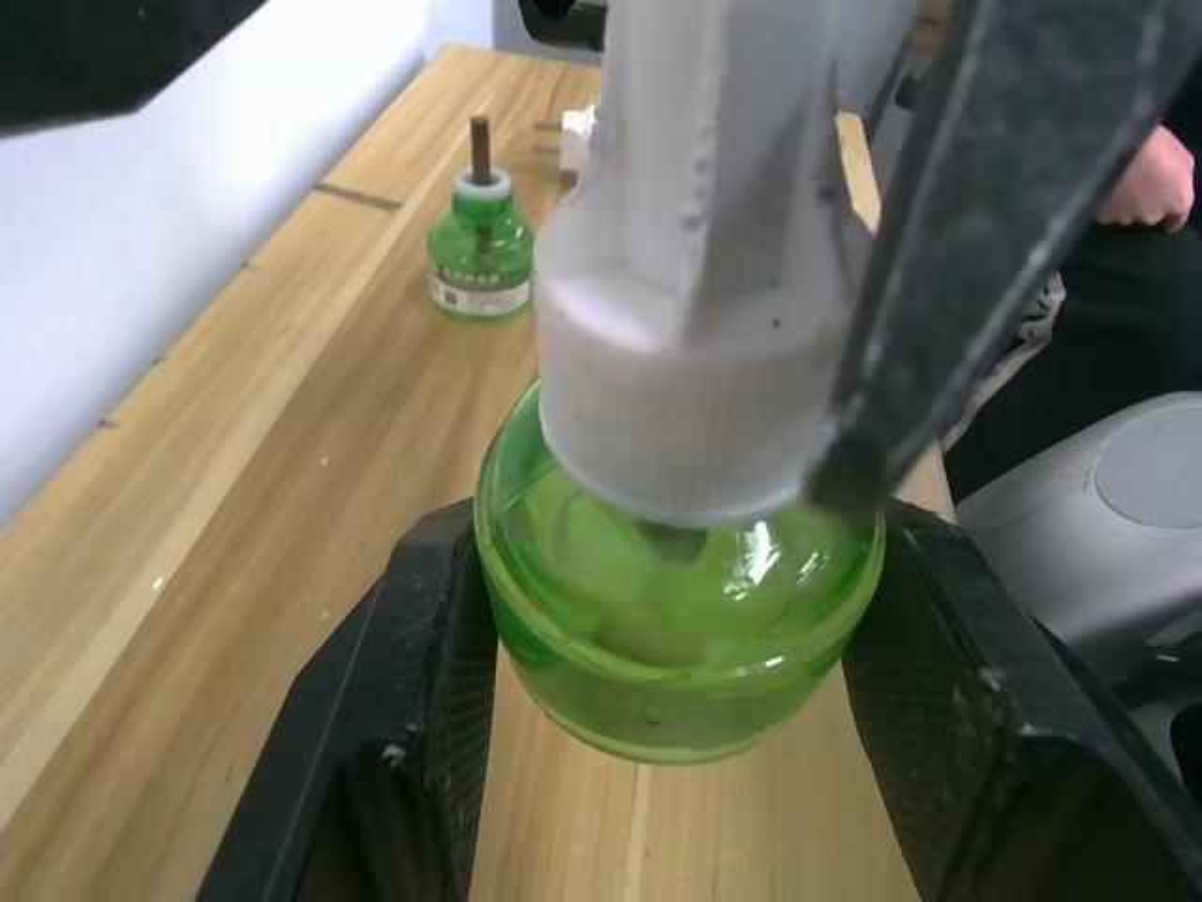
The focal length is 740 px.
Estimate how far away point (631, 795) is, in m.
0.171
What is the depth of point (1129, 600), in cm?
28.3
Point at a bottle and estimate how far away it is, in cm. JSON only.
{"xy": [665, 643], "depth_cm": 6.6}
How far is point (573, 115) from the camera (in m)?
0.375
